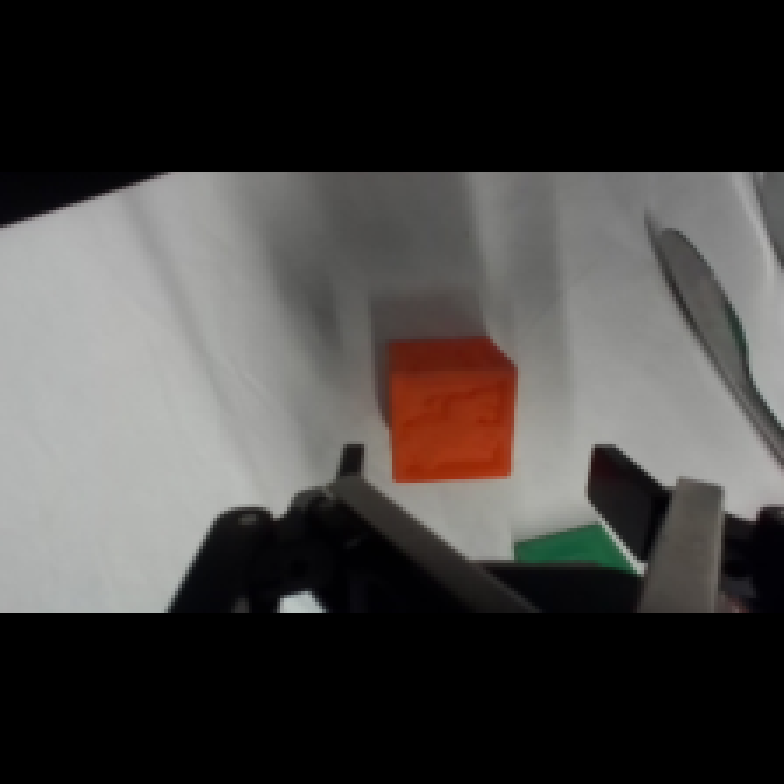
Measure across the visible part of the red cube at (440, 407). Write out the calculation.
Real size ~ 5.6 cm
Edge pixels: (386, 407), (512, 407)
Size in pixels = 512 - 386 = 126 px
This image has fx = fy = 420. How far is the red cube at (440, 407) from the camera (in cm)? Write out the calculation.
Depth = focal length * real size / size in pixels = 420 * 5.6 / 126 = 18.7 cm
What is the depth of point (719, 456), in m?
0.257
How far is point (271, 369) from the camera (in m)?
0.230
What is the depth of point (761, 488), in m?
0.266
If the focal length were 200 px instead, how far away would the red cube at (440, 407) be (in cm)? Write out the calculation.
Depth = focal length * real size / size in pixels = 200 * 5.6 / 126 = 8.9 cm
